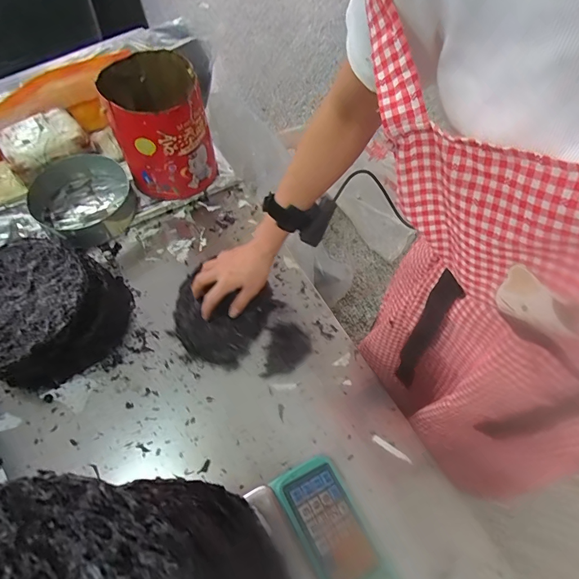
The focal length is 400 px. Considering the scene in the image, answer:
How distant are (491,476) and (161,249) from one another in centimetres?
62.7

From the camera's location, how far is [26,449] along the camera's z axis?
0.53m

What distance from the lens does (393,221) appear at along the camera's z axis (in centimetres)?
148.3

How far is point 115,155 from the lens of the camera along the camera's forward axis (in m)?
0.77

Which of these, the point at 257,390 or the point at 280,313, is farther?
the point at 280,313

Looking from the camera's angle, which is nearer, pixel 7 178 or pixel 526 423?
pixel 526 423

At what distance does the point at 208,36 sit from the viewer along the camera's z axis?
0.92 m

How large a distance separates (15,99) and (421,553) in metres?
1.05

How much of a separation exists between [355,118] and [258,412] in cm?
40.0

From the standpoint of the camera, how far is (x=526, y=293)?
10.97 inches

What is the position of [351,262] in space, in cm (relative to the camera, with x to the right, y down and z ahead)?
(22.8, -9.9, 146.5)

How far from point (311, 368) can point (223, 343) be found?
136 mm

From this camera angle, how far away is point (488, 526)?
1.04 metres

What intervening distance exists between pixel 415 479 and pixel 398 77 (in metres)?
0.49

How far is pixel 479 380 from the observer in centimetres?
45.9

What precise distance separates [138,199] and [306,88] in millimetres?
1523

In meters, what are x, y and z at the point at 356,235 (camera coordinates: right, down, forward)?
(0.249, -0.201, 1.480)

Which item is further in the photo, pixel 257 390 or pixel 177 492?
pixel 257 390

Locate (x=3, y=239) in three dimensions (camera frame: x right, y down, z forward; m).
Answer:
(-0.498, -0.087, 0.689)

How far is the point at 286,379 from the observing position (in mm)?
585

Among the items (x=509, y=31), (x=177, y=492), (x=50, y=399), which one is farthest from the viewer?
(x=50, y=399)

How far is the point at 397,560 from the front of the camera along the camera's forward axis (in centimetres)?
46.6

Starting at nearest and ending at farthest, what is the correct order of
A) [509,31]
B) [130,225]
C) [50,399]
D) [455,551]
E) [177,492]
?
[509,31], [177,492], [455,551], [50,399], [130,225]
